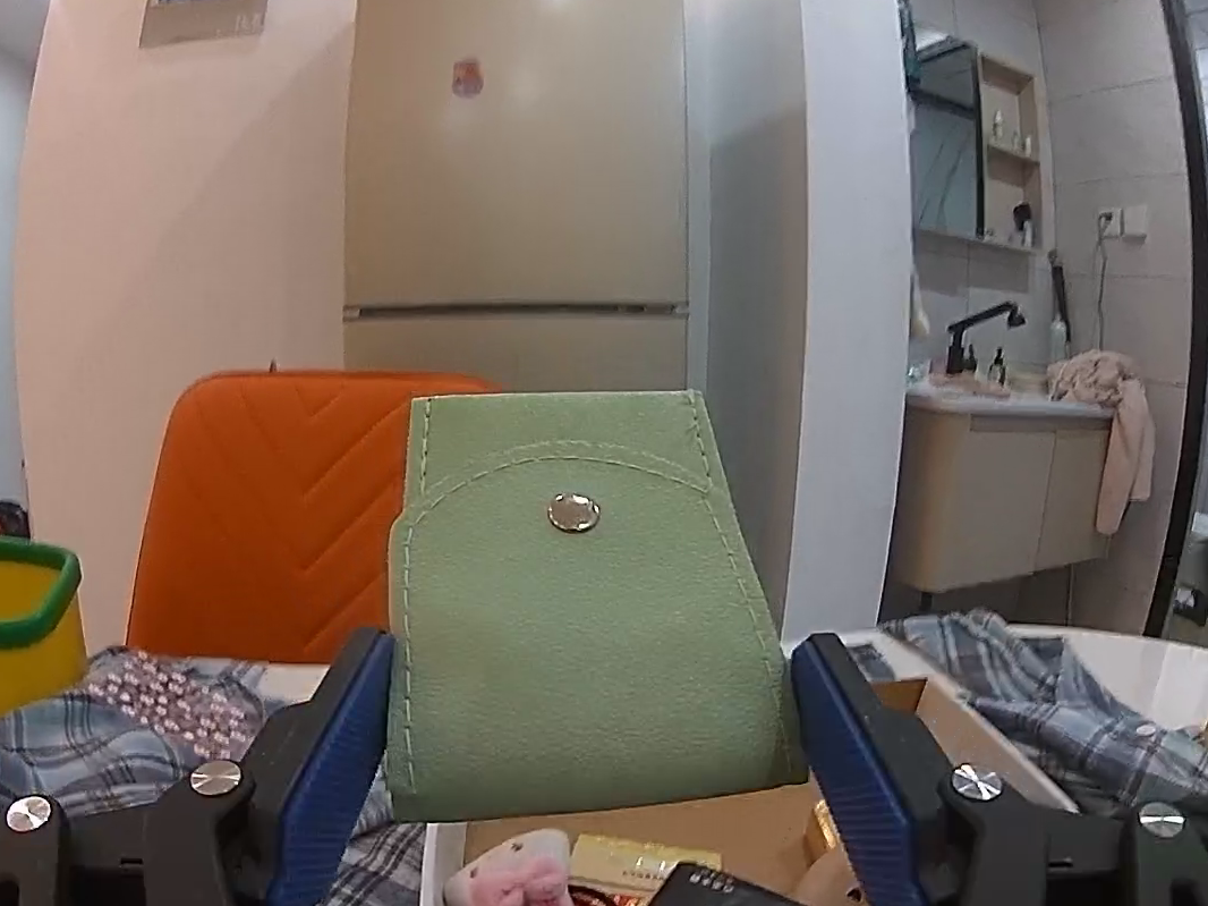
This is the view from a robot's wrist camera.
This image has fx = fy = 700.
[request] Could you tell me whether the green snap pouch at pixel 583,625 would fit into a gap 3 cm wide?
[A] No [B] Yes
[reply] A
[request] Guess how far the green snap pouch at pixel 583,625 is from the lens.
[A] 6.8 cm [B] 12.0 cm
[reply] B
